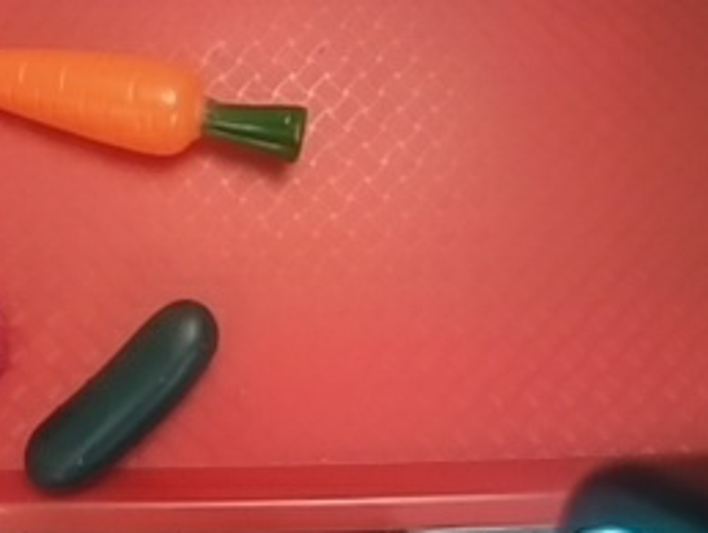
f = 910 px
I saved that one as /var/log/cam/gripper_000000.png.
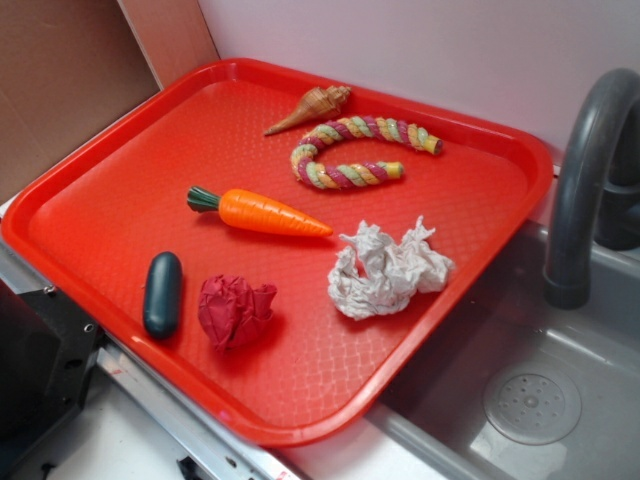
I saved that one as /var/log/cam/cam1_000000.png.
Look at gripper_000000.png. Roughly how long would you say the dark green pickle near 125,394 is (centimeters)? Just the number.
7.2
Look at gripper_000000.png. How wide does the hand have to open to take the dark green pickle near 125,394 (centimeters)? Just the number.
2.3
